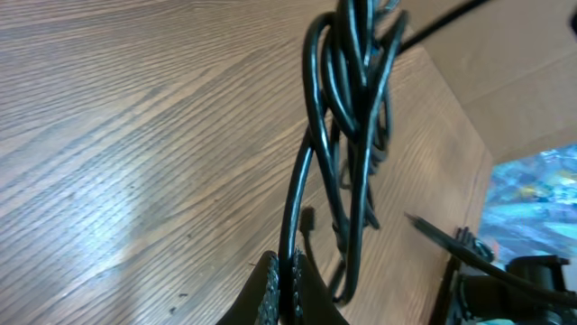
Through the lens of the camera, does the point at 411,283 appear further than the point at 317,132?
Yes

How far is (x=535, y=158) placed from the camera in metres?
0.825

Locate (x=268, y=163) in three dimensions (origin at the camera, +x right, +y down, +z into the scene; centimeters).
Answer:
(-2.7, 0.1, 37.0)

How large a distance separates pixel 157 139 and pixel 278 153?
5.87 inches

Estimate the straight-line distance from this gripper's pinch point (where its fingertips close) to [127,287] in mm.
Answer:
210

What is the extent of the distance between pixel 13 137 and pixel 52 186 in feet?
0.157

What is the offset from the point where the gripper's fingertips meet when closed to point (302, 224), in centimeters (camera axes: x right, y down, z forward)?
(1.7, 4.4, 27.5)

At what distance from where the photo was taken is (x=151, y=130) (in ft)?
0.977

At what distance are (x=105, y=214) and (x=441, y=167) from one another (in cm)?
63.1

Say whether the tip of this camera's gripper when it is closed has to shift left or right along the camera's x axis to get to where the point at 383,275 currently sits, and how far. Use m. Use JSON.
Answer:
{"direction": "right", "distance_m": 0.138}

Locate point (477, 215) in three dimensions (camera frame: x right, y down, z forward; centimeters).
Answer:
(43.5, 12.1, 67.4)

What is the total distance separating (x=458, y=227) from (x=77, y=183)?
0.648 m

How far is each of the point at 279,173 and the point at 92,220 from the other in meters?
0.205

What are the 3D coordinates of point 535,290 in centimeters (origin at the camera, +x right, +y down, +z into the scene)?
(32.0, 16.5, 37.7)

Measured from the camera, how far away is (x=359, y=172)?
0.102m

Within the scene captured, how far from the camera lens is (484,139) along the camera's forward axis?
2.802ft

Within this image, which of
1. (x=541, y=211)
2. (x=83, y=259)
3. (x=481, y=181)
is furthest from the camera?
(x=541, y=211)

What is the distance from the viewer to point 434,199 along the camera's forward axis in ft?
1.904

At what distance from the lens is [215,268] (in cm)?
28.9

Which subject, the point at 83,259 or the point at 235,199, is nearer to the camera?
the point at 83,259

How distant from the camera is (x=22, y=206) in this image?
0.220 m

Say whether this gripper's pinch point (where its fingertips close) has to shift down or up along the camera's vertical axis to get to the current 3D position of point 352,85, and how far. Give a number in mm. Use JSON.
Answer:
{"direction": "up", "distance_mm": 60}

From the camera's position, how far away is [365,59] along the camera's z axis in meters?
0.096

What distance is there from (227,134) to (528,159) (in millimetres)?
906

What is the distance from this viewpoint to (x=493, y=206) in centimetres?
96.2

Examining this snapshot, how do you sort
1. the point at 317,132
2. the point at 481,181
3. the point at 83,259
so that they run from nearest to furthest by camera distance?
the point at 317,132
the point at 83,259
the point at 481,181

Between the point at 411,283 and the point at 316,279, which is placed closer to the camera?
the point at 316,279
